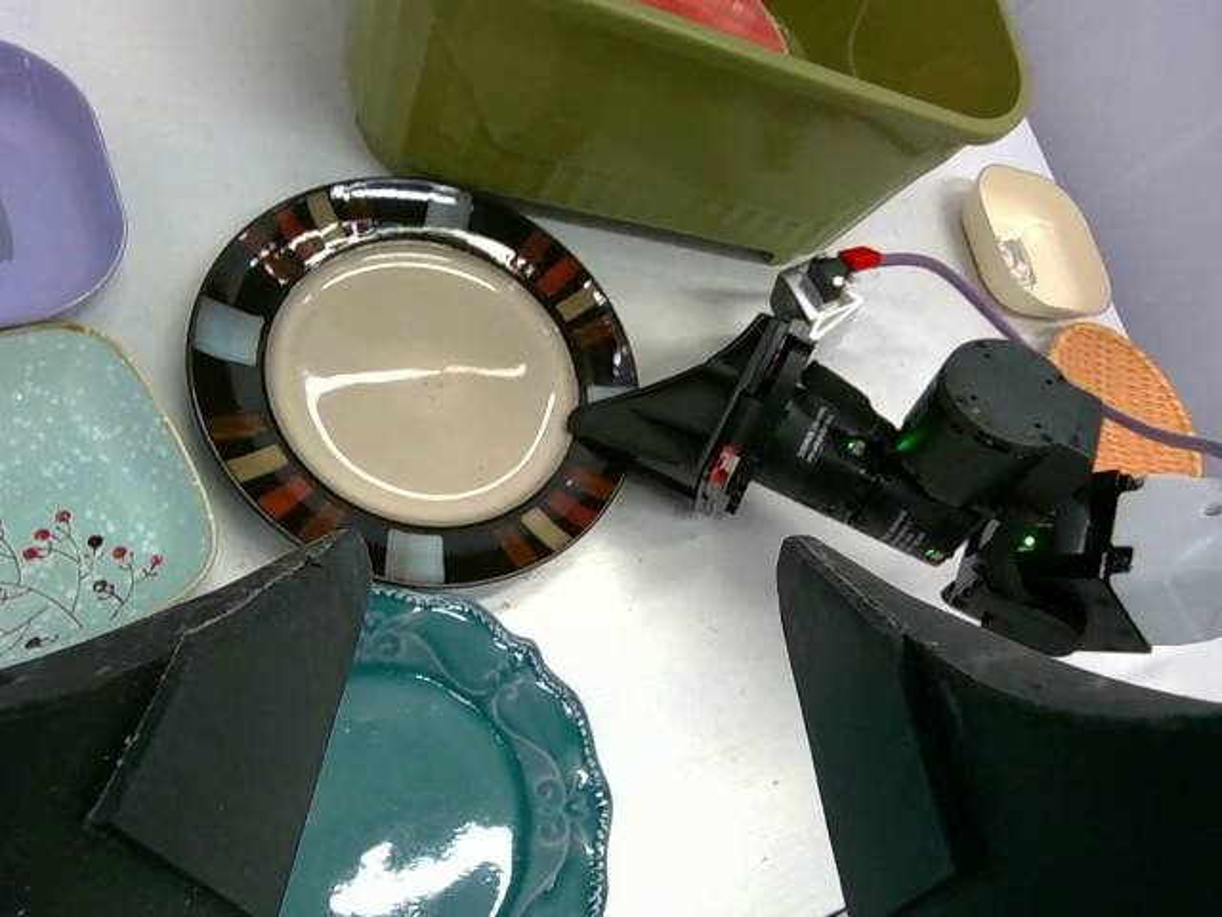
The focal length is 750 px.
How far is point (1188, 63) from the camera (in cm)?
69.7
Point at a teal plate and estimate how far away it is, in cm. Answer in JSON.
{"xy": [464, 797], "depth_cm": 33.2}
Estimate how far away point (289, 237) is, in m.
0.367
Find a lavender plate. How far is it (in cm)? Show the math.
Position in the image: (62, 209)
Edges: (63, 73), (63, 310)
Apparent size = 310 - 73 = 237 px
Physical size ≈ 10.8 cm
Distance from the camera = focal length × physical size / apparent size = 750 × 10.8 / 237 = 34.2 cm
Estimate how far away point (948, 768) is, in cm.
7.6
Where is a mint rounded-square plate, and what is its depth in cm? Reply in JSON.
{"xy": [107, 530], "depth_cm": 30.6}
